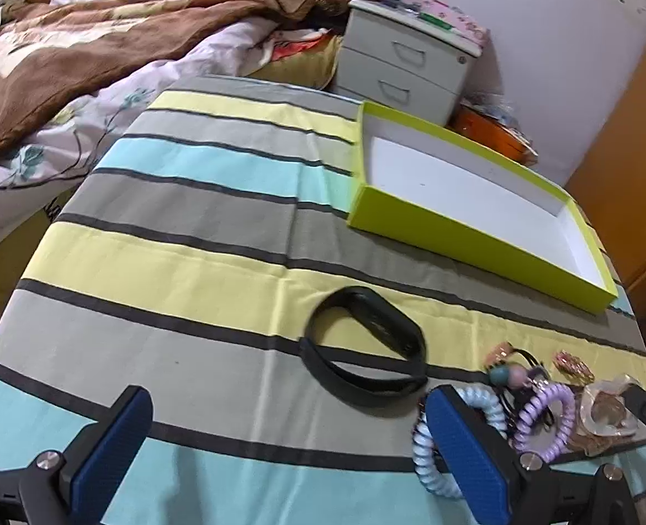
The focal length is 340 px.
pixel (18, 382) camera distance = 104mm
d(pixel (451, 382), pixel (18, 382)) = 225mm
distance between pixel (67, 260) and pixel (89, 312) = 40mm
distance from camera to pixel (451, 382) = 170mm
